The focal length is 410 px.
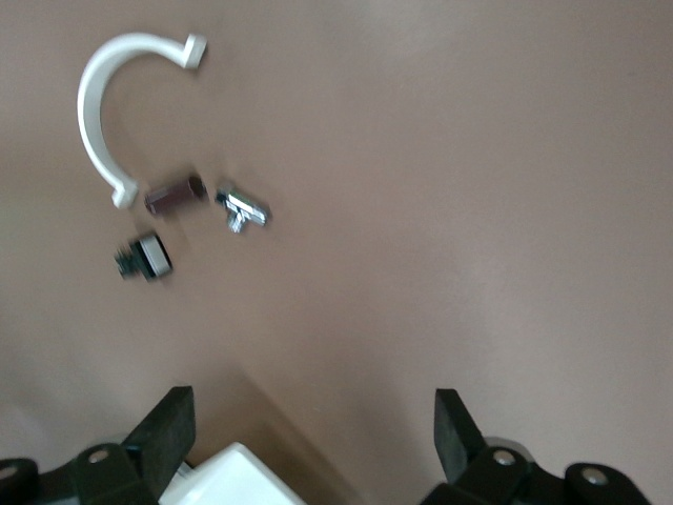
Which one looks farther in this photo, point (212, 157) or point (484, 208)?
point (212, 157)

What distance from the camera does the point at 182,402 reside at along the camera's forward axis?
0.453ft

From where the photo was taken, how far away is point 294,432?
0.53 m

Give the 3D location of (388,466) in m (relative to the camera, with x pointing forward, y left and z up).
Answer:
(0.523, -0.063, -0.270)

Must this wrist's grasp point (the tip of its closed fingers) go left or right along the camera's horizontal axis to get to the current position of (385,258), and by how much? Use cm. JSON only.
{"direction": "right", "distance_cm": 6.0}

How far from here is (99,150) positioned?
1.469 feet

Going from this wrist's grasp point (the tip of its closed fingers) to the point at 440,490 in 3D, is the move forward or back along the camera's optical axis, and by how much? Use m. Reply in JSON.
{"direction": "back", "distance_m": 0.078}

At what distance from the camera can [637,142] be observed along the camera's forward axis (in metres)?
0.37

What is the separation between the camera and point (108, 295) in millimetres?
515

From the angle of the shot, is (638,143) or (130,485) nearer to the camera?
(130,485)

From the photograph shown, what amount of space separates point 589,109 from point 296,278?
33.6 cm

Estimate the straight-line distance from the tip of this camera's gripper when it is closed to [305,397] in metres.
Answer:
0.37

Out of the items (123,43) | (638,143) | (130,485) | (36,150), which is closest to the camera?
(130,485)

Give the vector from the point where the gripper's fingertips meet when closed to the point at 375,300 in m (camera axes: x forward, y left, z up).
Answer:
(0.295, -0.051, 0.014)

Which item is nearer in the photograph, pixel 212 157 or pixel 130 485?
pixel 130 485

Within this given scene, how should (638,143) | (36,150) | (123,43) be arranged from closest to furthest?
(638,143), (123,43), (36,150)

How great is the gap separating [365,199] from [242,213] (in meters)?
0.13

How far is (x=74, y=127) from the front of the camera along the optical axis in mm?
458

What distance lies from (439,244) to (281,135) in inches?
7.90

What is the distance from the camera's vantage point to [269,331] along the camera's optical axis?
0.49m

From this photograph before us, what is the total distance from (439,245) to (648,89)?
0.751 feet

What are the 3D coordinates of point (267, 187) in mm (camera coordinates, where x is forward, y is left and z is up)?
(442, 78, 75)

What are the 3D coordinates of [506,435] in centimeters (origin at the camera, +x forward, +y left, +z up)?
(48.1, -19.8, -21.2)

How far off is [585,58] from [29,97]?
57.6 centimetres

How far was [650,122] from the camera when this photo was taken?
366 millimetres

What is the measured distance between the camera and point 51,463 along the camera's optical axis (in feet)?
2.04

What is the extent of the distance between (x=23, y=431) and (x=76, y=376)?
0.15m
